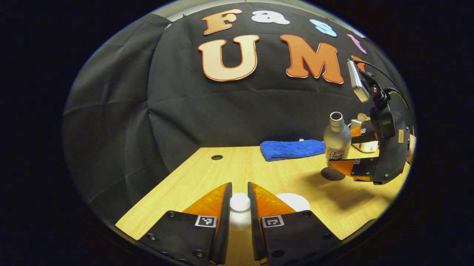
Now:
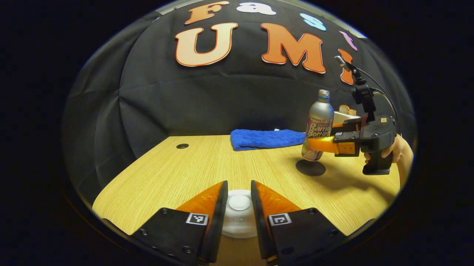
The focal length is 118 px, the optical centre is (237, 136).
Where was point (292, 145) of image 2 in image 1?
[317, 154]
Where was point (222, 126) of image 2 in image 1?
[252, 137]
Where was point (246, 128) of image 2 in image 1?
[274, 139]
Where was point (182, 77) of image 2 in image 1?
[211, 91]
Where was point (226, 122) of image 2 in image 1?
[256, 134]
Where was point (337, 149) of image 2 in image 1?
moved
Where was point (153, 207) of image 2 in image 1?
hidden
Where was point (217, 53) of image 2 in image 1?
[245, 68]
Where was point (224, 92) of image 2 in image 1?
[254, 106]
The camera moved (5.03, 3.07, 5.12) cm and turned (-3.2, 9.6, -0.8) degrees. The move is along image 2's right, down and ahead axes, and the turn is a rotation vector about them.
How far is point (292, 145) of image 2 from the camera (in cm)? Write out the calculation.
Same point in image 1: (317, 154)
Lens distortion: too large to triangulate
Estimated depth: about 44.7 cm
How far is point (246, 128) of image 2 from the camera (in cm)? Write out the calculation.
Same point in image 1: (274, 139)
Lens distortion: small
With the camera's turn undone = (274, 139) rotated by (3.2, -9.6, 0.8) degrees = (253, 133)
Disparity in x = 253 - 246 = 7 px, too small to triangulate
Estimated depth: about 59.9 cm
